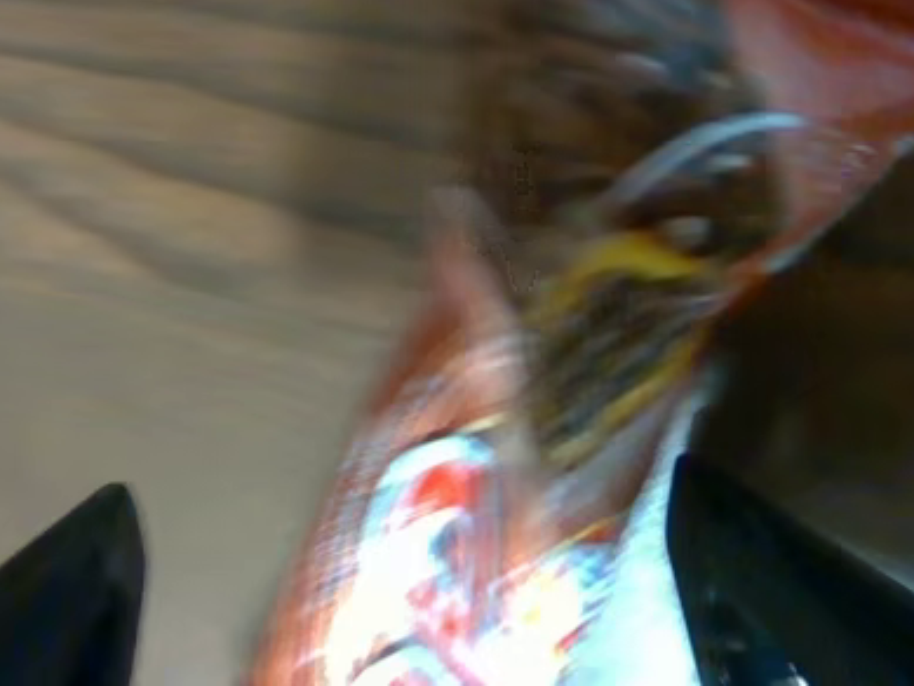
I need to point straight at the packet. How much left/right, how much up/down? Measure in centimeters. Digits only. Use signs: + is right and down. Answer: 3.8, -6.2
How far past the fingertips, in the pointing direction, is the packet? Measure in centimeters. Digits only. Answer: 0.8
